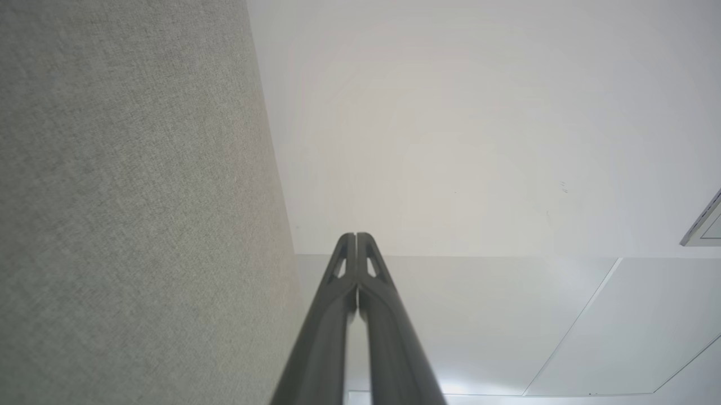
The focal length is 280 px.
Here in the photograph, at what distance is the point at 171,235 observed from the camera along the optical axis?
0.587 ft

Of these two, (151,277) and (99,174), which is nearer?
(99,174)

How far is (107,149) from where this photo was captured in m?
0.136

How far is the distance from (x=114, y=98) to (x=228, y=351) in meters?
0.230

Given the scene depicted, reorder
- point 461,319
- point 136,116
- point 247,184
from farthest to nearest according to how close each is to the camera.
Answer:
point 461,319 > point 247,184 > point 136,116

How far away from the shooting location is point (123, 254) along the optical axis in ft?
0.473

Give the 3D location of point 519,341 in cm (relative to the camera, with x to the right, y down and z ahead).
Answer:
(54.4, 51.4, 91.6)

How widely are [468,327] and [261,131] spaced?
35.62 inches

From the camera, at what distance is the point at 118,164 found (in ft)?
0.463

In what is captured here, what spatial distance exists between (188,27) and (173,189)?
0.395ft

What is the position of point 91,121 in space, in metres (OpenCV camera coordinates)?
(-0.128, -0.033, 0.127)

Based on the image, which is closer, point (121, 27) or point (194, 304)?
point (121, 27)

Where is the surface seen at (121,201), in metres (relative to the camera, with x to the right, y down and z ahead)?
(-0.127, 0.006, 0.144)

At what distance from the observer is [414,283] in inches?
32.37

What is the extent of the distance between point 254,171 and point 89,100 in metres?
0.188

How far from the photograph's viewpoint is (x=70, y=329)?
11.8 centimetres

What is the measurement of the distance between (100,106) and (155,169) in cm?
4.5

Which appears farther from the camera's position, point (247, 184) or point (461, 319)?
point (461, 319)

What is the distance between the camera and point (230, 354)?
256 mm

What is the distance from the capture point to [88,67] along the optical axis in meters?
0.125

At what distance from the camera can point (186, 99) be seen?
0.636ft

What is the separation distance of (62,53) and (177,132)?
0.247 ft

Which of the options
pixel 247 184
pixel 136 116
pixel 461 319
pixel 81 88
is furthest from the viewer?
pixel 461 319
